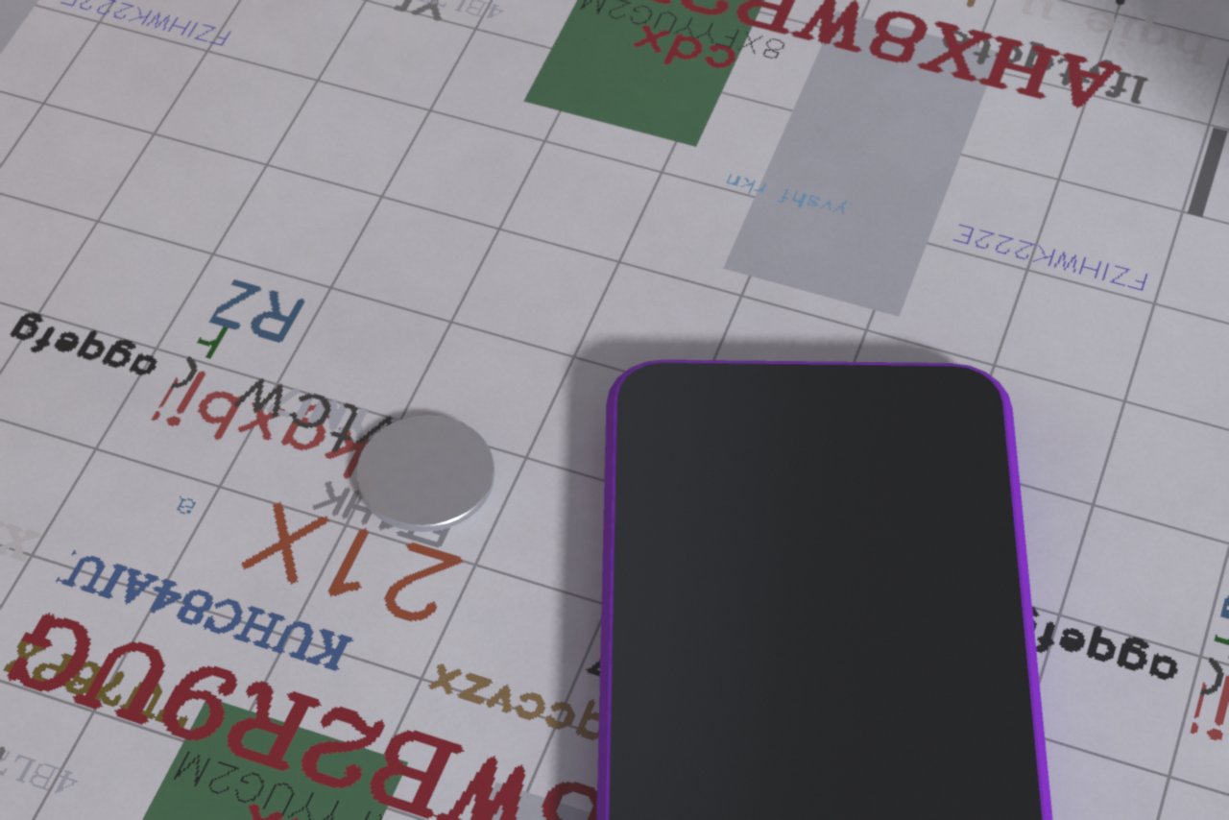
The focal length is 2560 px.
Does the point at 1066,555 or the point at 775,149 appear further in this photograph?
the point at 775,149

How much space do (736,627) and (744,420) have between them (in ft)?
0.14

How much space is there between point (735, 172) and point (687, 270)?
27mm

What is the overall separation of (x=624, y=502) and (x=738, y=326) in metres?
0.05

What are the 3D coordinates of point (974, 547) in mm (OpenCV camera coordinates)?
(62, 24, 439)

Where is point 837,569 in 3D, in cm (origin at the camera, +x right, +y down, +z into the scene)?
(3.8, 2.7, 43.6)

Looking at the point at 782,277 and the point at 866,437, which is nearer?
the point at 866,437

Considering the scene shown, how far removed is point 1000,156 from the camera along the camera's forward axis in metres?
0.51

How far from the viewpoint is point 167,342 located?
0.48 m

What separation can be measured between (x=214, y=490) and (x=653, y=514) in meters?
0.08

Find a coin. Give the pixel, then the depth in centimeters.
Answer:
[425, 473], 45.6 centimeters

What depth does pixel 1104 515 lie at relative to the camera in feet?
1.49

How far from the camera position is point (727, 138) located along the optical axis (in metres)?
0.51

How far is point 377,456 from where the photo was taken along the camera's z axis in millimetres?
458

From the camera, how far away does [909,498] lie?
1.460 ft

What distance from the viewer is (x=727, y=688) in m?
0.42

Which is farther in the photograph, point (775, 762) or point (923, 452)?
point (923, 452)

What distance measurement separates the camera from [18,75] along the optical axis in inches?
20.42
